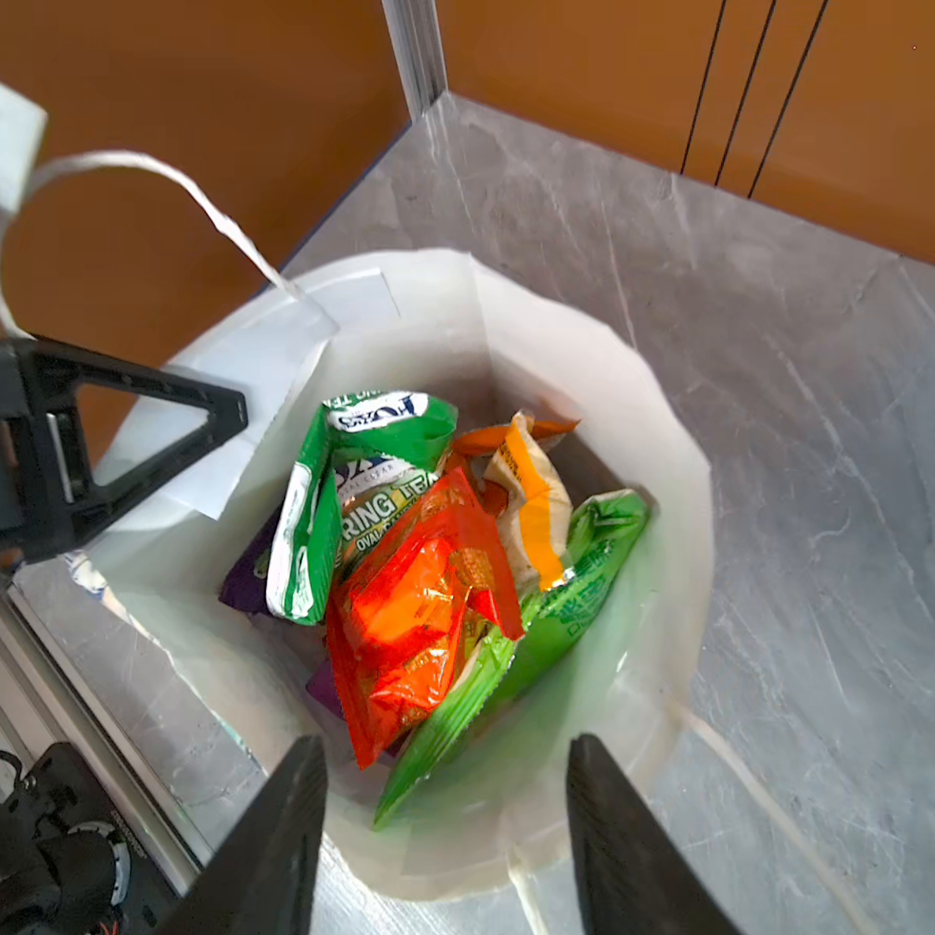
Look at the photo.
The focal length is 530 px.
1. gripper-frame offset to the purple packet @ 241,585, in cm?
In the end effector's own frame, reaching the purple packet @ 241,585 takes a move of 11.3 centimeters left, 9.7 centimeters down and 16.7 centimeters forward.
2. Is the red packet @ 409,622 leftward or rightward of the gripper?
For the red packet @ 409,622, it's left.
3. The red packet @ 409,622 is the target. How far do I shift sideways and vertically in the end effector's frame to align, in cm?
The alignment correction needed for the red packet @ 409,622 in the gripper frame is 1.6 centimeters left and 5.9 centimeters down.
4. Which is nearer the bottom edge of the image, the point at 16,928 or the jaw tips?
The point at 16,928 is nearer the bottom of the image than the jaw tips.
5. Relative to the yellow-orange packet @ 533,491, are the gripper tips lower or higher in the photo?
The gripper tips are lower in the photo.
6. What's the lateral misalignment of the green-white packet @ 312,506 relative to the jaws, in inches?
For the green-white packet @ 312,506: 2.0 inches left.
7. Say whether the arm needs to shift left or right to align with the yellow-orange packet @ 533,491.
From what I can see, right.
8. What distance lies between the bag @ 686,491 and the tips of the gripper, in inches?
I estimate 5.0 inches.
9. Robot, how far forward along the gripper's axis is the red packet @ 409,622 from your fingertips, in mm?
Around 100 millimeters forward.
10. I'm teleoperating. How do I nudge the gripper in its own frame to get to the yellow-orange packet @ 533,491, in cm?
Shift 3.7 centimeters right, 2.8 centimeters down and 14.3 centimeters forward.
